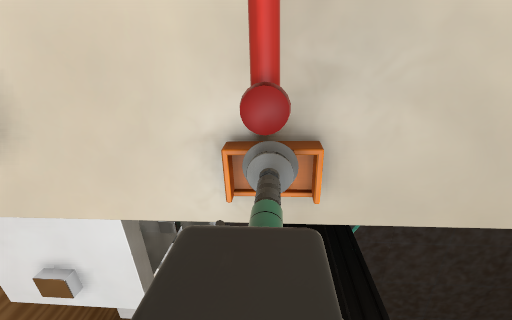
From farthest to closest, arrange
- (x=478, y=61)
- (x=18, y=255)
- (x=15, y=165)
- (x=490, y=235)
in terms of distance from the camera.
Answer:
(x=490, y=235), (x=18, y=255), (x=15, y=165), (x=478, y=61)

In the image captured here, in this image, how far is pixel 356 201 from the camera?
0.246m

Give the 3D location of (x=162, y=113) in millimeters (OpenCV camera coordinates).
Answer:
(-89, -44, 226)

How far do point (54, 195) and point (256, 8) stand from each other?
0.312 metres

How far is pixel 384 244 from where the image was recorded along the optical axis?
1.303m

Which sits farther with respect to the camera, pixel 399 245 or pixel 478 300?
pixel 478 300

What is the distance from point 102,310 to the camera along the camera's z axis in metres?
1.339

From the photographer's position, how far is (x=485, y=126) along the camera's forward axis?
0.676 ft

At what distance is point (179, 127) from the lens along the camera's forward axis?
23.0cm

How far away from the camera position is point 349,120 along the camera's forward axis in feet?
0.701

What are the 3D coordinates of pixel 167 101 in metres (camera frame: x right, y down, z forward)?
(-0.082, -0.054, 0.221)

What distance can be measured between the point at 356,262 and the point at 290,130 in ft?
2.008

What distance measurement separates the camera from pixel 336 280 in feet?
2.052

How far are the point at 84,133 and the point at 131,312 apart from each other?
1051 millimetres

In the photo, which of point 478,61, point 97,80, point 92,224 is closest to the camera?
point 478,61

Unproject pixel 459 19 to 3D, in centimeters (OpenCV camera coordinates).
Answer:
(15.2, -10.5, 17.7)

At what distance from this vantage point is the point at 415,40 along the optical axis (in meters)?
0.185

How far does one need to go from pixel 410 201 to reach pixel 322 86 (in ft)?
0.490

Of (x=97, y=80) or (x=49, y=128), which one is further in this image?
(x=49, y=128)

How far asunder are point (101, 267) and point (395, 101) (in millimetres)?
648

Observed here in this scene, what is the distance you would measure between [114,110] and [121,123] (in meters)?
0.013

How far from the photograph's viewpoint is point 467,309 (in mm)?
1443

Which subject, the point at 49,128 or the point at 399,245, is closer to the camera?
the point at 49,128
